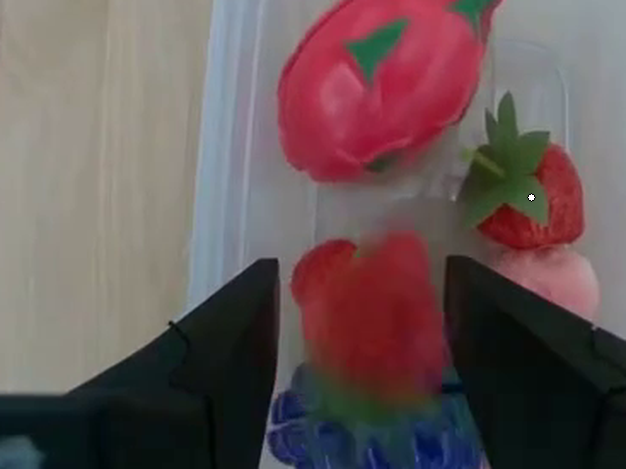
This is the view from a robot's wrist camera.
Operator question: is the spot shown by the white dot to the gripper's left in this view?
No.
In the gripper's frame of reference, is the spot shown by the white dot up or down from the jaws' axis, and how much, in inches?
Up: 0.1 inches.
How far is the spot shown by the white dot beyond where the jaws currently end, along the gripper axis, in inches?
Approx. 1.5 inches.
